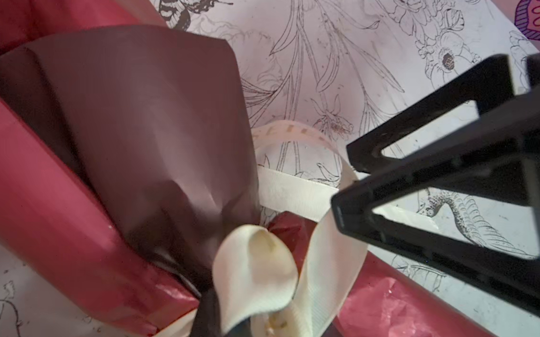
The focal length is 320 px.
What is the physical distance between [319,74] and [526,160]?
17.6cm

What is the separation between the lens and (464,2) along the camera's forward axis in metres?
0.41

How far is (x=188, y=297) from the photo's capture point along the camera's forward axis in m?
0.12

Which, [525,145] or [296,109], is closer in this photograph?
[525,145]

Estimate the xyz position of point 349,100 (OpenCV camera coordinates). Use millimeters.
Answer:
(61, -52, 265)

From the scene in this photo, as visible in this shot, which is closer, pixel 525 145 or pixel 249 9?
pixel 525 145

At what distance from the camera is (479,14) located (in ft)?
1.36

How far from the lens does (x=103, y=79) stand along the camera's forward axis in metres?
0.09

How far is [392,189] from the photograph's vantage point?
12.2 cm

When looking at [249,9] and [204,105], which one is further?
[249,9]

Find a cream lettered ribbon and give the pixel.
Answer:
(256, 270)

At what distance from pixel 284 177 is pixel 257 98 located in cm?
5.4

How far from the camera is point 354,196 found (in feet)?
0.42

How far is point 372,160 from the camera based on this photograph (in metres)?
0.19

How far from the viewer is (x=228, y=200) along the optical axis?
119mm

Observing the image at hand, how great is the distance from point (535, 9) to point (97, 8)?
1.937 feet

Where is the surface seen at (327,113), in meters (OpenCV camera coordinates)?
(0.041, -0.040, 0.249)

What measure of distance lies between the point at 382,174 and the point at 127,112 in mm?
90
